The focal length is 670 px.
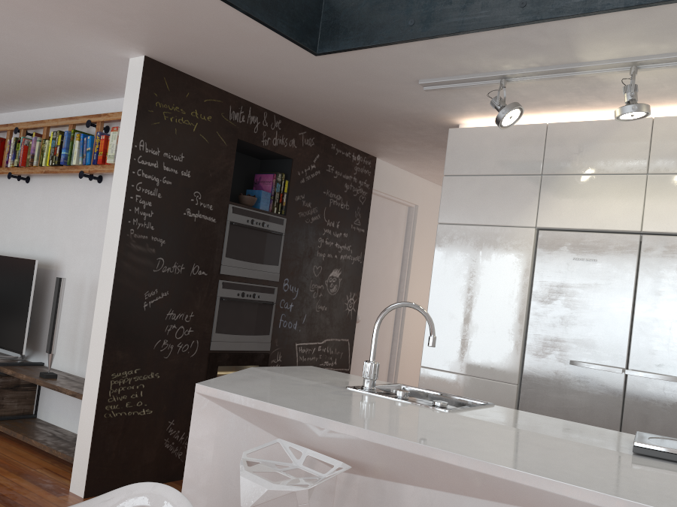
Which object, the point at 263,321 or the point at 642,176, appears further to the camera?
the point at 263,321

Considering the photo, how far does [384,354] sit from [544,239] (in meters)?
2.71

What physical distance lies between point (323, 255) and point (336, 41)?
2177 millimetres

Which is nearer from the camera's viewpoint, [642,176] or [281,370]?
[281,370]

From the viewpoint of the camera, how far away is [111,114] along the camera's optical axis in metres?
4.57

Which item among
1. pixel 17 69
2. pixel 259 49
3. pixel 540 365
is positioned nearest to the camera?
pixel 259 49

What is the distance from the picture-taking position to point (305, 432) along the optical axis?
234 cm

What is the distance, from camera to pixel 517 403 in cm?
386

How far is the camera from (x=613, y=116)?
386 cm

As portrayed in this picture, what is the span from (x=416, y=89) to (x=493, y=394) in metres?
1.83

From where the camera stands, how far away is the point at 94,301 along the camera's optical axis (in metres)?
4.69

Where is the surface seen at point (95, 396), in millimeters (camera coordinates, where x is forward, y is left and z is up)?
(3676, 1359, -802)

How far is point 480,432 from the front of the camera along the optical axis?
7.45 feet

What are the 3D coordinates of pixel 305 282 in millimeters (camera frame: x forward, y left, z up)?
(5083, 250, -219)

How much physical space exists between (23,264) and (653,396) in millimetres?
4289

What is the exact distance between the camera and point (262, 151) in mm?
4730

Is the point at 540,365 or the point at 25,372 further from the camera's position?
the point at 25,372

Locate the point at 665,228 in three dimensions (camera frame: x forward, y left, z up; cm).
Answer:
(350, -169, 13)

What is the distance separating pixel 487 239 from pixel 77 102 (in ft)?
10.7

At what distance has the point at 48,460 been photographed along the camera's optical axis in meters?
4.24

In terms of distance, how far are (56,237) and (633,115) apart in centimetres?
406

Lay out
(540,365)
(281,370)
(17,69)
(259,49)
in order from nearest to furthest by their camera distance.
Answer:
(281,370) < (259,49) < (540,365) < (17,69)

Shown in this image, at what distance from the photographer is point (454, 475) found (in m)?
2.00
